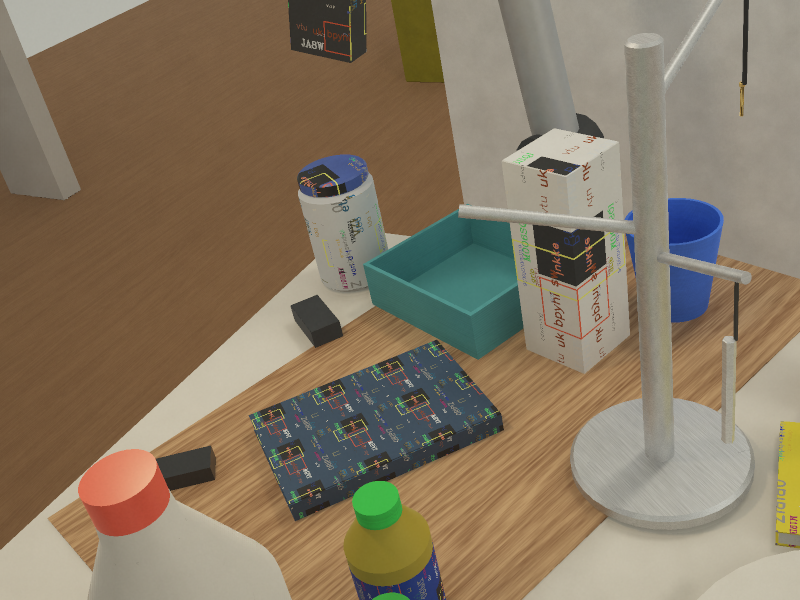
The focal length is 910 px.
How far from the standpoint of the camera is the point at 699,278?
0.838m

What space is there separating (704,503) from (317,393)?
356 millimetres

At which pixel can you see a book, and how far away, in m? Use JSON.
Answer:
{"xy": [372, 427], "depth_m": 0.794}

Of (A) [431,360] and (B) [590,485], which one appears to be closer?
(B) [590,485]

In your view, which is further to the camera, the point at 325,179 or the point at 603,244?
the point at 325,179

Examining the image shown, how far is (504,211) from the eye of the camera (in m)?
0.611

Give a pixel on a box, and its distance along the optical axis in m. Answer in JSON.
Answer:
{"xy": [569, 261], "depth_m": 0.770}

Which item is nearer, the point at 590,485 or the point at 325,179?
the point at 590,485

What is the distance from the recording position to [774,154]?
1.153 metres

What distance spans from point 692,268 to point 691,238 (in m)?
0.334

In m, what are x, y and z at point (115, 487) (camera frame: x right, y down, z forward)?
(-0.105, 0.069, 0.338)

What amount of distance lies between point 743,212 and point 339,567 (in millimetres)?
795

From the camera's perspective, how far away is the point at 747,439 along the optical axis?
71.0 cm

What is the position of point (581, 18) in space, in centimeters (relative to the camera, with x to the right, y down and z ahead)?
(23.5, -36.5, 118.2)

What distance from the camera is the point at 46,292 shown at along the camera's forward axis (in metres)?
2.904

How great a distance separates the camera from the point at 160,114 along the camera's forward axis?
13.679 feet

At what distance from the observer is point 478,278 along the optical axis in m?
0.995

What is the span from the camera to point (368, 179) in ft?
3.239

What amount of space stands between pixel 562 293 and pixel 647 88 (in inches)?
11.10
